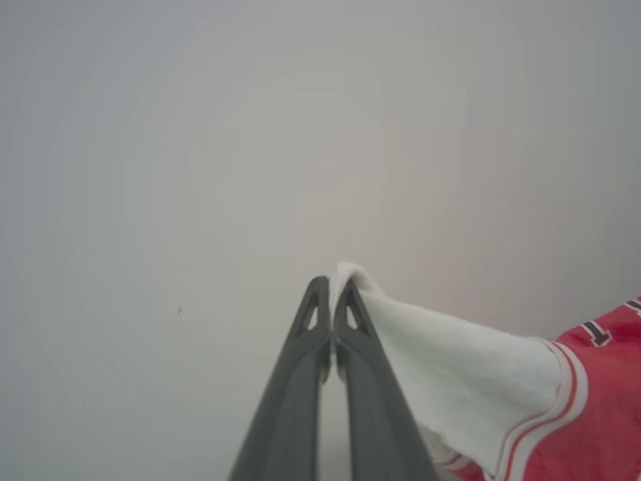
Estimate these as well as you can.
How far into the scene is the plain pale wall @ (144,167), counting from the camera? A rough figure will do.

36 centimeters.

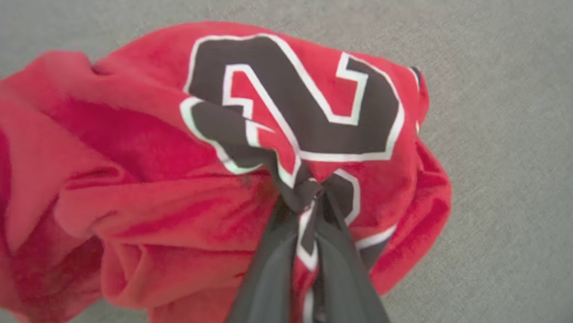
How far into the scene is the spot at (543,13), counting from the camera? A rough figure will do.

24 centimeters.

